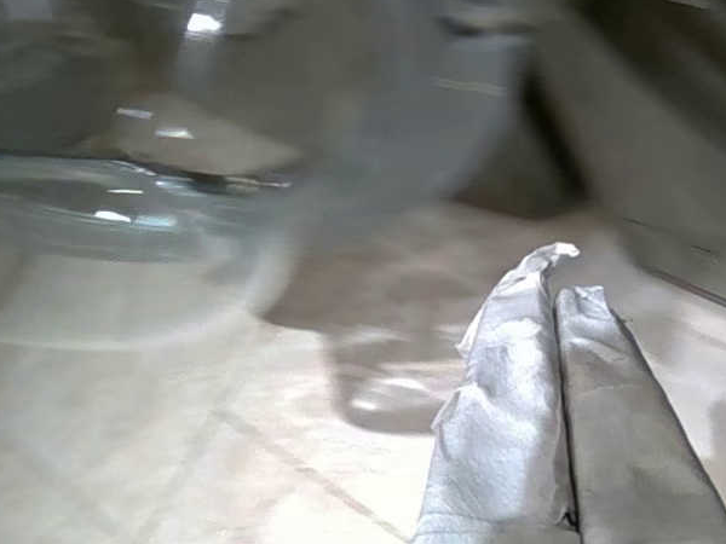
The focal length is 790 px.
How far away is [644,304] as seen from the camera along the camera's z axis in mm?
817

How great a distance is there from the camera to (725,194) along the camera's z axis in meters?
0.573

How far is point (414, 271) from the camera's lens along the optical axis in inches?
38.76

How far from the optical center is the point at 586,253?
2.858 feet

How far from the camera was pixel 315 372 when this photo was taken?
1.003 m

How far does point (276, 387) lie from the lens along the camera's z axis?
102.5 cm

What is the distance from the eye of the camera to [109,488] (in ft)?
3.623

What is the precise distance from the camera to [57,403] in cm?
121.8

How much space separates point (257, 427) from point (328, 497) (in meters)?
0.146

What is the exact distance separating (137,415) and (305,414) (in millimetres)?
279

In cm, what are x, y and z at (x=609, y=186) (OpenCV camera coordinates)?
(21.9, -7.6, 68.1)

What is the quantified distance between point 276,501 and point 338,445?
105 millimetres

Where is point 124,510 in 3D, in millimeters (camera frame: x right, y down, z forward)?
(-316, 321, 1077)

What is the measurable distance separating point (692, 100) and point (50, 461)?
1.024 meters

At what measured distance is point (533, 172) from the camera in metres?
0.848

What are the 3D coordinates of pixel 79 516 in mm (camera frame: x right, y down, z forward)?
(-385, 338, 1113)
